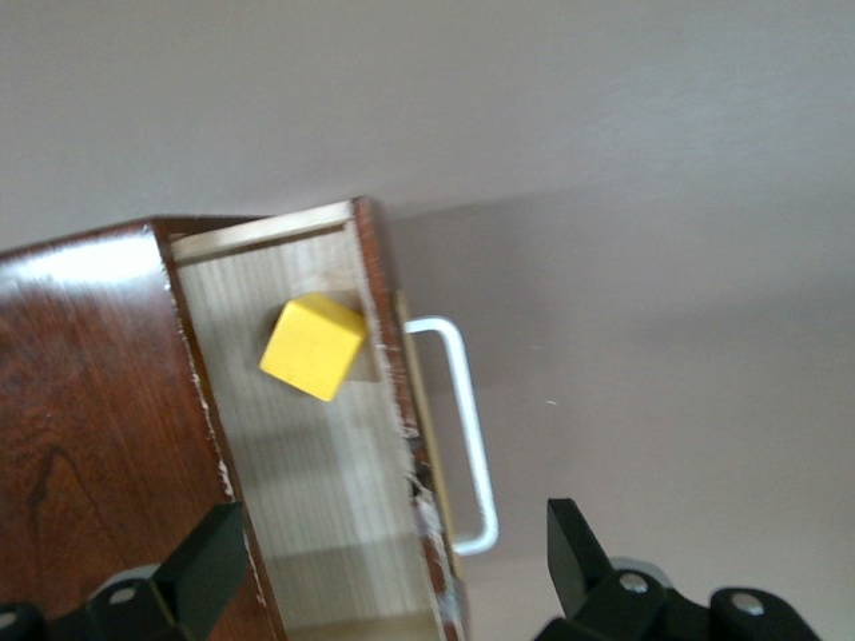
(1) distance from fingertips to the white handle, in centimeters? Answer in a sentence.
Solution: From the end effector fingertips to the white handle it is 36.6 cm.
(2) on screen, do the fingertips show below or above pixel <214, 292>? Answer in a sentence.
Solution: The fingertips appear below pixel <214, 292> in the image.
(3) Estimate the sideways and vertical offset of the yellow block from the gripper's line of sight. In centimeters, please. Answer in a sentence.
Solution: The lateral and vertical move bringing the gripper in line with the yellow block is 5.3 cm left and 3.6 cm up.
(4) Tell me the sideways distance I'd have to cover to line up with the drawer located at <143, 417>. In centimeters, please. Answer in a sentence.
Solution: The TCP must translate sideways to align with the drawer located at <143, 417>, by 15.2 cm left.
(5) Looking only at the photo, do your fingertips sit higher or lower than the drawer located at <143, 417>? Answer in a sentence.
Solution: In the photo, the fingertips appear lower than the drawer located at <143, 417>.
